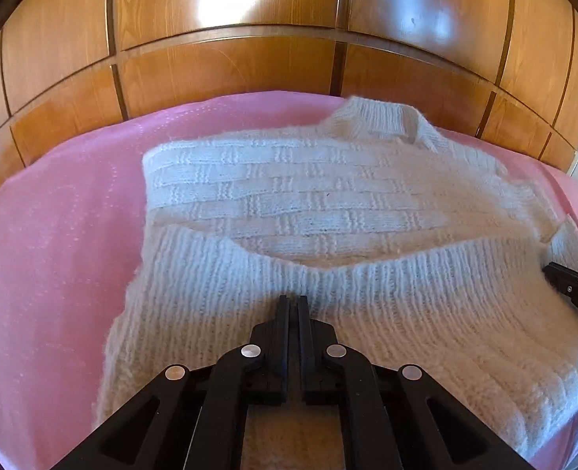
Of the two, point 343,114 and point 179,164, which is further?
point 343,114

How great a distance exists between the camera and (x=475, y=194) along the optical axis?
0.665 ft

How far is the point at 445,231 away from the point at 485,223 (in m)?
0.062

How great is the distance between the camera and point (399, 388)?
6.1cm

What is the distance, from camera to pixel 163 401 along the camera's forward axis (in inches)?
2.10

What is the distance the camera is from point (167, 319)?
0.379 feet

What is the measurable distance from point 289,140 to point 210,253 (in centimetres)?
12.9

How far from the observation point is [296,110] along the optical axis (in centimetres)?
30.3

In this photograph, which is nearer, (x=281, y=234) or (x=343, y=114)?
(x=281, y=234)

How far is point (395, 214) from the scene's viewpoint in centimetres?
17.2

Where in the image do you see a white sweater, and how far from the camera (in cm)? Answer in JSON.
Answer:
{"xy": [293, 194], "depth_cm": 17.5}

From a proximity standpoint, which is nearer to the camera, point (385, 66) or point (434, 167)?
point (434, 167)

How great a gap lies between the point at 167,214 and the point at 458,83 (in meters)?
0.543

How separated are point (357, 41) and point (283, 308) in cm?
40.9

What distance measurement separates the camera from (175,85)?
31.9 centimetres

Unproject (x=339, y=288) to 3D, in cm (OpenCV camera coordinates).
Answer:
(2.8, 3.0, 13.3)

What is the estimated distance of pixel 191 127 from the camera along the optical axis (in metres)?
0.268

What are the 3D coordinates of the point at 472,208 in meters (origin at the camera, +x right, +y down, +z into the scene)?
(0.180, -0.027, 0.187)
